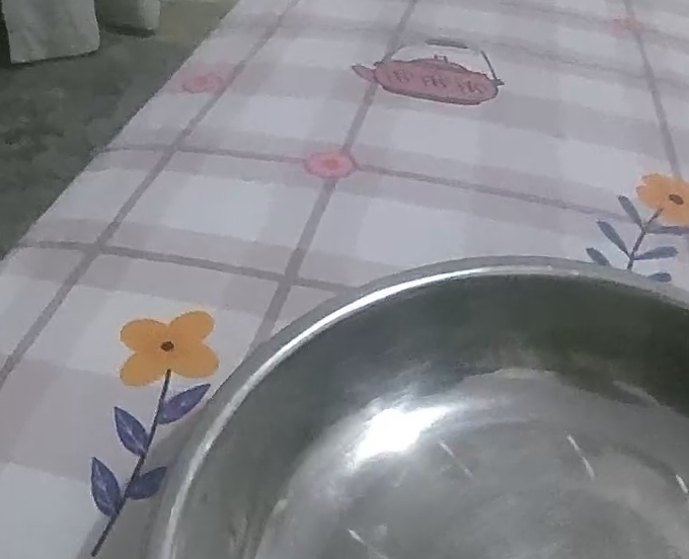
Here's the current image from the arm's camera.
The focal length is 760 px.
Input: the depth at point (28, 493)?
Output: 191 millimeters.
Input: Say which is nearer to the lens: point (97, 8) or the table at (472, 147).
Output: The table at (472, 147).
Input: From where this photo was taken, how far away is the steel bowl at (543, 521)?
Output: 181 millimeters.
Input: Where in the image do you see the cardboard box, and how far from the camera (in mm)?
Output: I can't answer that: there isn't a cardboard box in the photo.
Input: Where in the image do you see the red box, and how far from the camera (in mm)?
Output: There isn't a red box in this view.
